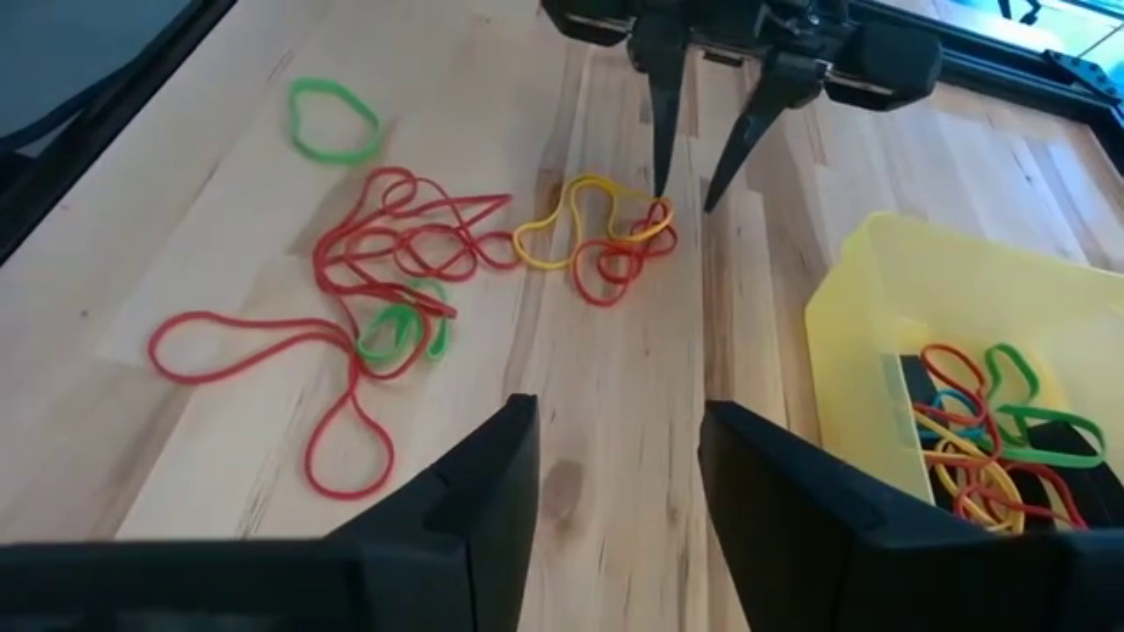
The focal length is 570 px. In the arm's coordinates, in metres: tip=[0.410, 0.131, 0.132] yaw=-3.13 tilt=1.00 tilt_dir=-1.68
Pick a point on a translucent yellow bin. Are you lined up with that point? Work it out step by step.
Translucent yellow bin: pixel (922, 287)
Spot straight below the gripper: (534, 572)
Error right in the picture ≈ 0.211 m
Error up in the picture ≈ 0.153 m
Picture right, in the arm's axes = (cos(yaw), sin(yaw)) = (cos(-3.13), sin(-3.13)) = (-1.000, -0.012)
Picture up, in the arm's axes = (-sin(yaw), cos(yaw)) = (0.012, -1.000)
Move = error right × picture right + error up × picture up = 0.211 × (-1.000, -0.012) + 0.153 × (0.012, -1.000) = (-0.209, -0.156) m
Target = tip + move = (0.410, 0.131) + (-0.209, -0.156) = (0.201, -0.025) m
Length of the move = √((-0.209)² + (-0.156)²) = 0.261 m
Lined up (within 0.02 m)? 0.261 ≥ 0.02, so no
